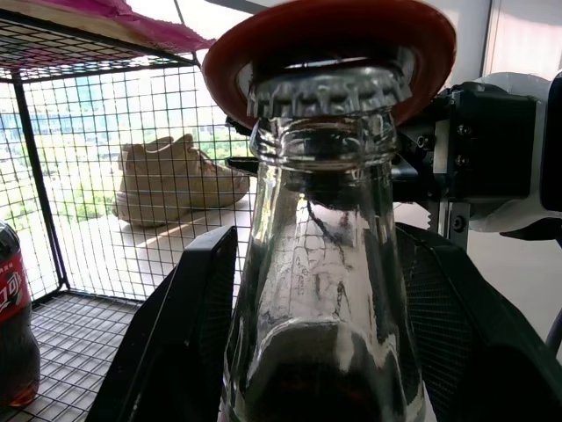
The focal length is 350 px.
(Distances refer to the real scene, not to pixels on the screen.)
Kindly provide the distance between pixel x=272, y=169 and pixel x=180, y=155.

47.2 cm

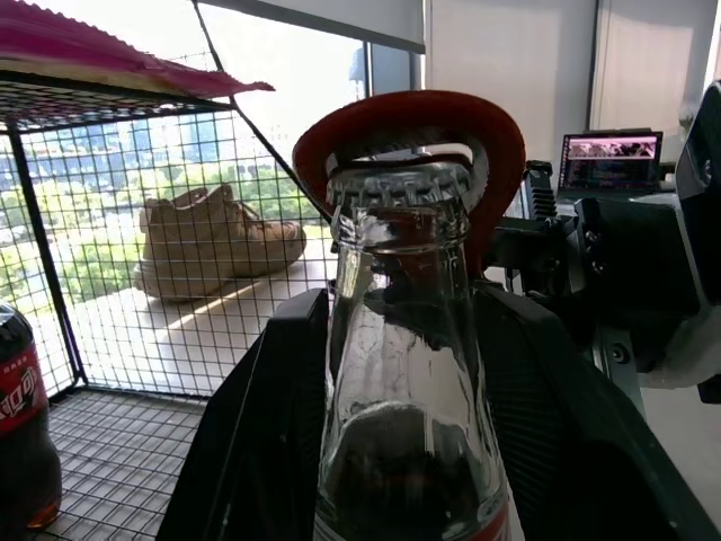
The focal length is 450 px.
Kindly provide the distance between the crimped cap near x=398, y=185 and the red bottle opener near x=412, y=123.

1.1 cm

